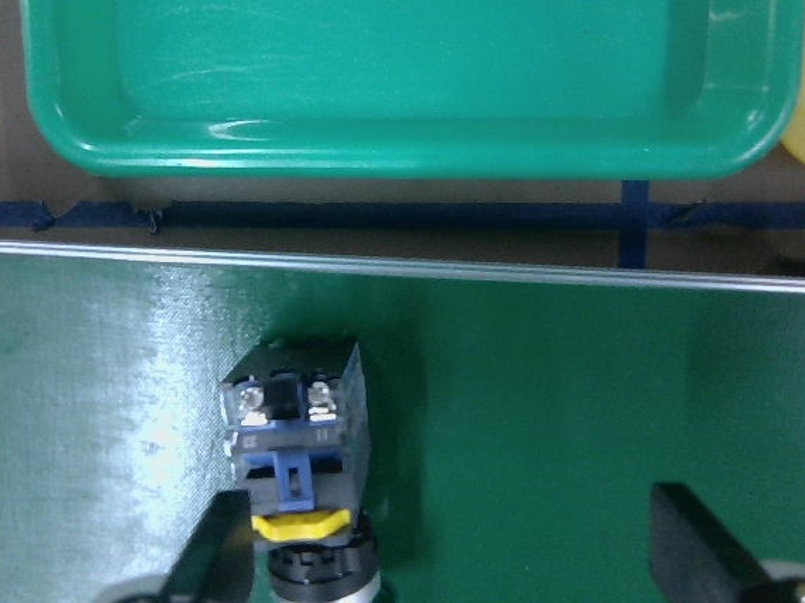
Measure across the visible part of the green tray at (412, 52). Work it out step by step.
Real span ≈ 24.9 cm
Edge pixels: (27, 52), (801, 52)
Apparent span = 801 − 27 = 774 px
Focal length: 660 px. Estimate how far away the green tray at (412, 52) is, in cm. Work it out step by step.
Distance from the camera = focal length × real span / apparent span = 660 × 24.9 / 774 = 21.2 cm
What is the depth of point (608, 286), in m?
0.176
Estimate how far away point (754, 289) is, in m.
0.175
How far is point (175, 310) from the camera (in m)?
0.183
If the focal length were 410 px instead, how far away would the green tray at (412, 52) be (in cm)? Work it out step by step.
Distance from the camera = focal length × real span / apparent span = 410 × 24.9 / 774 = 13.2 cm
